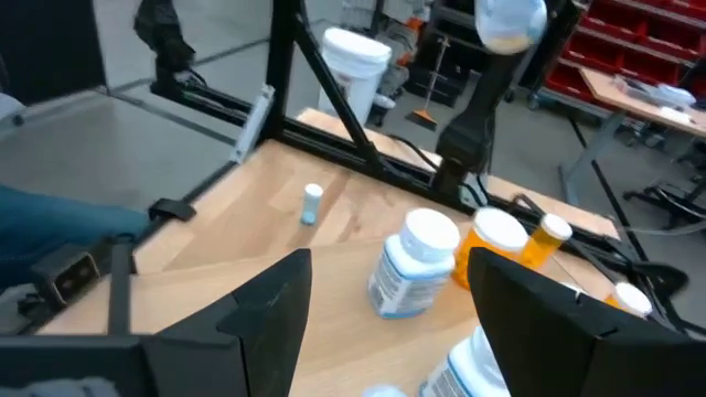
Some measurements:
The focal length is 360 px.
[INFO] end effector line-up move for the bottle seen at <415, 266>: Right 31 millimetres / down 72 millimetres.
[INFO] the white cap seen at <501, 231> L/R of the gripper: Right.
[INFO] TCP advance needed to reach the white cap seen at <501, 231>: 168 millimetres.
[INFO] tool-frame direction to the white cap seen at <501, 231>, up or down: Down.
